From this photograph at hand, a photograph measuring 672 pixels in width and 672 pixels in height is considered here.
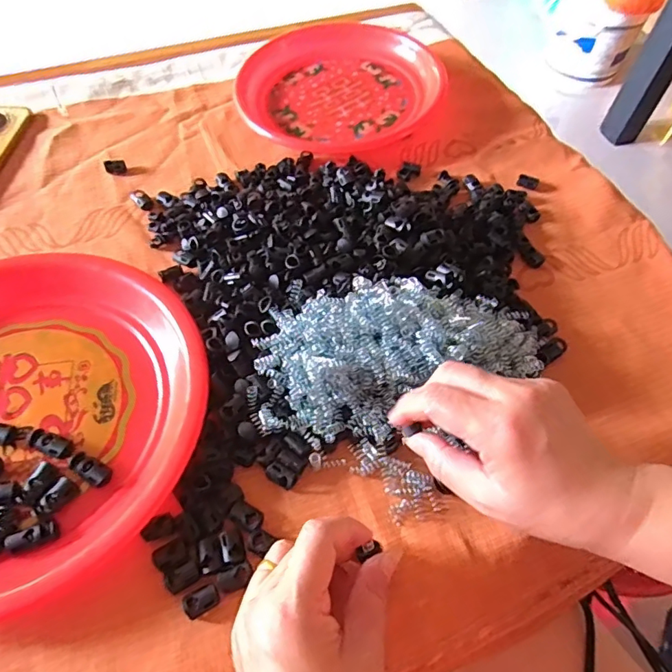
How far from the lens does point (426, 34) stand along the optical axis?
0.65 meters

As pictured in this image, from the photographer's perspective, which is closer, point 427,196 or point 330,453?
point 330,453

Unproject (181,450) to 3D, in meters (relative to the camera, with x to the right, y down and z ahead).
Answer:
(-0.100, 0.074, 0.318)

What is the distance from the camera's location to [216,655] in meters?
0.27

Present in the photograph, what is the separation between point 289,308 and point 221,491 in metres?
0.13

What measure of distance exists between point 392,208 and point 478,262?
8.7cm

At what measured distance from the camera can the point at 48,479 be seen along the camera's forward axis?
0.32 meters

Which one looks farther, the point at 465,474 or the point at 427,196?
the point at 427,196

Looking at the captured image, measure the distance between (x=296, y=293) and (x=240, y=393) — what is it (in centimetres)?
8.4

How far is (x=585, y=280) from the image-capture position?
0.43 metres

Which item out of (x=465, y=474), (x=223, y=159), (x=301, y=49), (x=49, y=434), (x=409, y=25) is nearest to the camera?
(x=465, y=474)

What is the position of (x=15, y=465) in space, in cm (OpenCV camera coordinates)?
(-21.2, 8.6, 32.7)

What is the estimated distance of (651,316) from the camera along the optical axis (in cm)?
41.4

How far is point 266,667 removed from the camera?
0.23 meters

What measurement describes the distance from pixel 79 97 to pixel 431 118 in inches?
15.48

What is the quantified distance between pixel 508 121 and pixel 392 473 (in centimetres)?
42.7

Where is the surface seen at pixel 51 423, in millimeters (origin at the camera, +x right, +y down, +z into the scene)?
(-197, 61, 342)

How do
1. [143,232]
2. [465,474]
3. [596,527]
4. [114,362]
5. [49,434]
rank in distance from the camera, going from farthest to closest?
1. [143,232]
2. [114,362]
3. [49,434]
4. [465,474]
5. [596,527]

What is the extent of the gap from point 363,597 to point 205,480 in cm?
11.8

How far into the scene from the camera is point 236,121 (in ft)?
1.77

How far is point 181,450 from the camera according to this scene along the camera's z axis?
1.042ft

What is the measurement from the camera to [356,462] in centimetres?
33.5

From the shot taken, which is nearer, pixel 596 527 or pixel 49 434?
pixel 596 527
